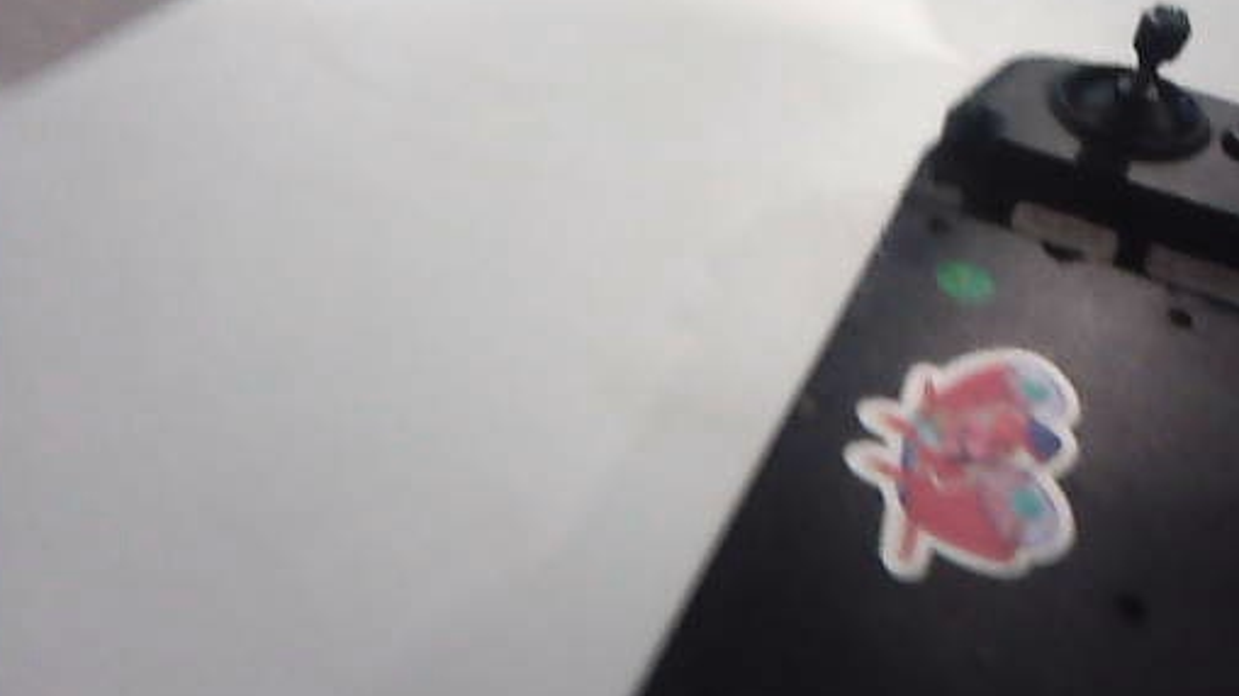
(1) If the robot grabbed at the view's centre and missed the green light, on which side of the green light did that attempt land, right or left? Return JSON.
Solution: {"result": "left"}
(2) Would swinging the camera left bring the green light closer to the middle of the image? Return JSON.
Solution: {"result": "no"}
